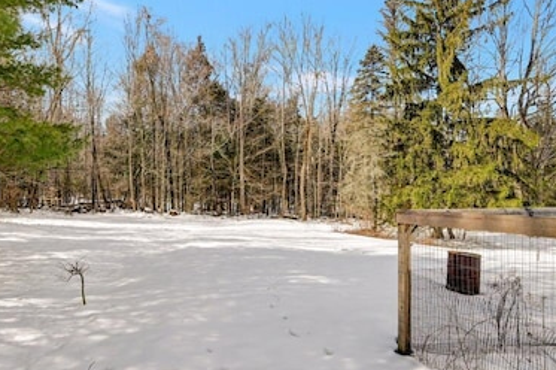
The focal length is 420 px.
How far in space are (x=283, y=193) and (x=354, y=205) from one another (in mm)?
10543

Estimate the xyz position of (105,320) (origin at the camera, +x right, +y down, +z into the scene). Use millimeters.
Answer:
(-2025, 1570, 4689)

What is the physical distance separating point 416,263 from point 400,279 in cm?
522

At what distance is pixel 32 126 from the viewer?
15.3ft

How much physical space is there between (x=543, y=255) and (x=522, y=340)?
6.70 meters

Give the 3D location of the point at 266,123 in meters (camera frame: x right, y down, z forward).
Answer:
(-1.03, -4.57, 31.05)

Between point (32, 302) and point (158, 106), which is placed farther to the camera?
point (158, 106)

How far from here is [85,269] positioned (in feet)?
23.7

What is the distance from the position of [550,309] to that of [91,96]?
84.7 ft

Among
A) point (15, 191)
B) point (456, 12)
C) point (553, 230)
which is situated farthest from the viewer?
point (15, 191)

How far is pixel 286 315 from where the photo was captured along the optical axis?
5112 millimetres

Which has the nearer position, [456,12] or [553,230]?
[553,230]

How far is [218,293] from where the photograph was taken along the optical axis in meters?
5.92

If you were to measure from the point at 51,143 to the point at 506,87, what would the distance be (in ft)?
45.0

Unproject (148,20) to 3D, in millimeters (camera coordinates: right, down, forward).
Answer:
(-8385, -10559, 26126)

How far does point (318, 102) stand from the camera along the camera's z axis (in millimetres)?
27142

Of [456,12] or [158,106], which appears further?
[158,106]

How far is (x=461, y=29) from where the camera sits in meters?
13.6

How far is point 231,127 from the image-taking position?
2807cm

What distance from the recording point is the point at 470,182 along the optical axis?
13.2 meters

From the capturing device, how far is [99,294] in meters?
5.75

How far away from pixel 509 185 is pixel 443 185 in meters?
1.73

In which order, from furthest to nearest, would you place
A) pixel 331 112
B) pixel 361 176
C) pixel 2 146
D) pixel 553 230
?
1. pixel 331 112
2. pixel 361 176
3. pixel 2 146
4. pixel 553 230
